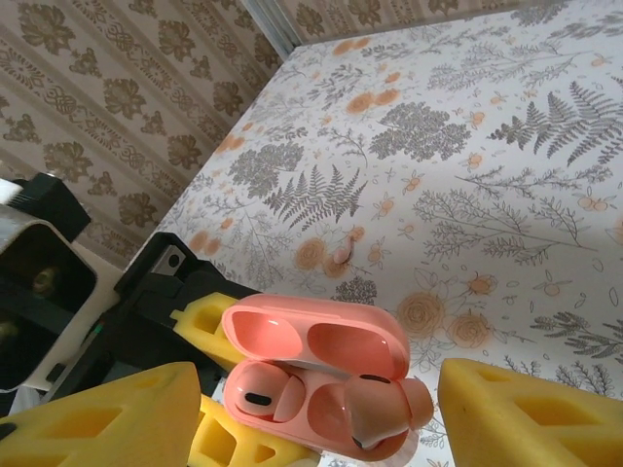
### Would a rightward motion of the gripper carry it away from the tilted earbud at [384, 404]?
(a) Yes
(b) No
b

### With respect to the case at [311, 341], what is the relative position of the tilted earbud at [384, 404] along the camera's left/right, up/down and forward/back axes? Answer in cm.
right: 1.7 cm, then down: 0.9 cm, then back: 2.0 cm

